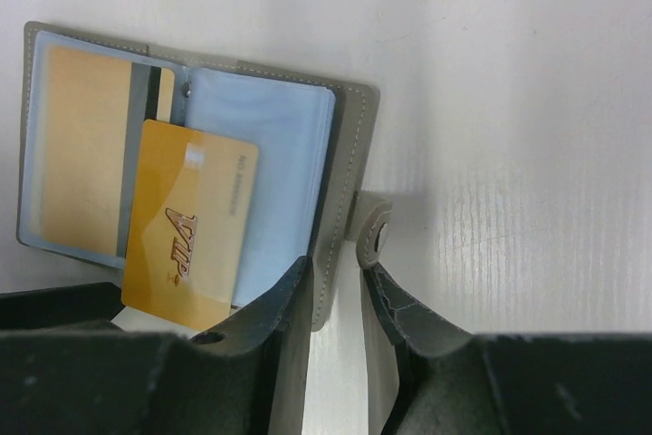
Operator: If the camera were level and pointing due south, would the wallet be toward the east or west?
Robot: east
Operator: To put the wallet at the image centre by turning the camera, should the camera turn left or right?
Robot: left
